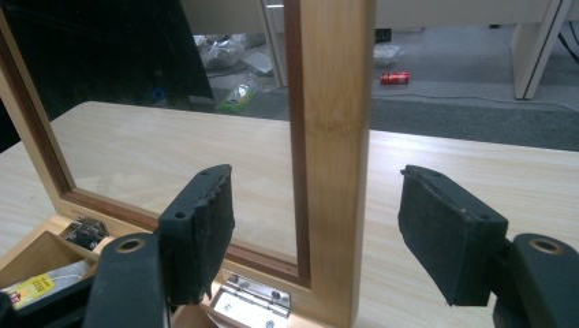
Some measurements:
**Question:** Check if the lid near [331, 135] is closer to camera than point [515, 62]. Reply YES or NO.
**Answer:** YES.

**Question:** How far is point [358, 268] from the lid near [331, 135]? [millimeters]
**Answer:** Roughly 58 mm.

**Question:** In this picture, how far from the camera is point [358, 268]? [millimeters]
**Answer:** Roughly 118 mm.

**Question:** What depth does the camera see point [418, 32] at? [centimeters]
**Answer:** Roughly 191.7 cm.

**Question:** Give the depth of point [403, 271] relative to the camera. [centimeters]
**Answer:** Roughly 21.5 cm.

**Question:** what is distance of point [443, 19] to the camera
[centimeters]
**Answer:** Roughly 122.7 cm.

